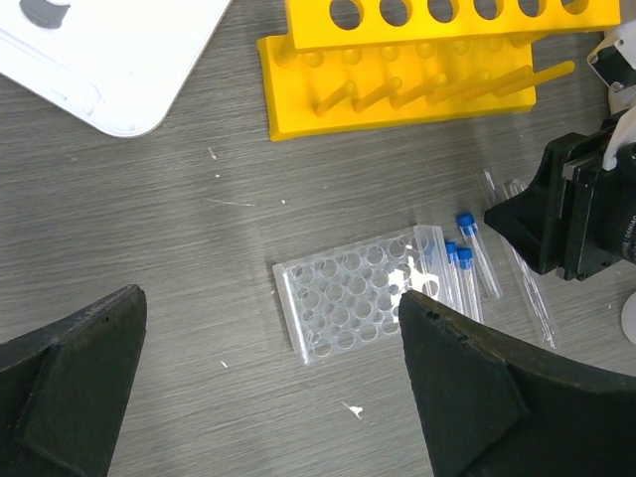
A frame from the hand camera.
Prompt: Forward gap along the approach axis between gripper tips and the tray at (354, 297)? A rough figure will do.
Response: 11 centimetres.

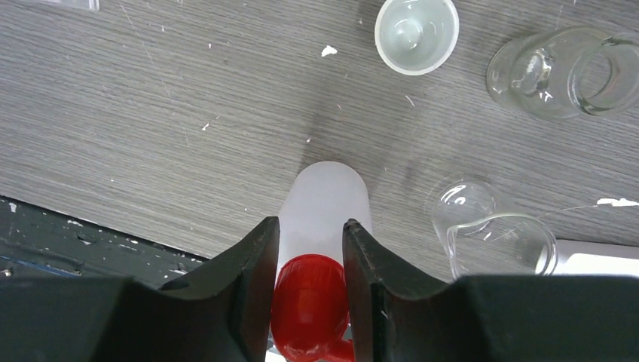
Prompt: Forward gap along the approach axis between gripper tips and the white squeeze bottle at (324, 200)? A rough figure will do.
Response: 3 centimetres.

